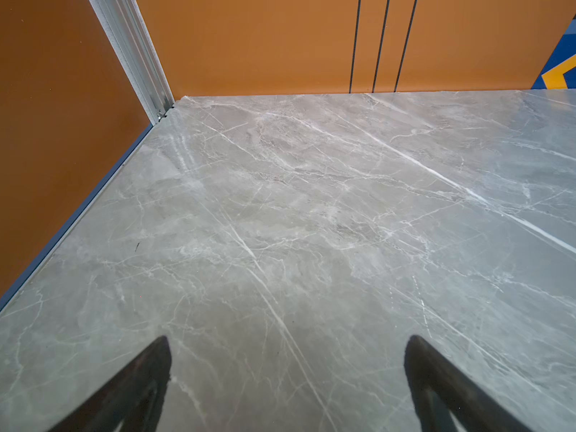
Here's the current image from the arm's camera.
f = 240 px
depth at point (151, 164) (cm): 29.9
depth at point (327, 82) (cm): 40.0
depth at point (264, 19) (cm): 35.3
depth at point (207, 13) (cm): 35.7
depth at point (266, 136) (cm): 31.8
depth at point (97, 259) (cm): 21.6
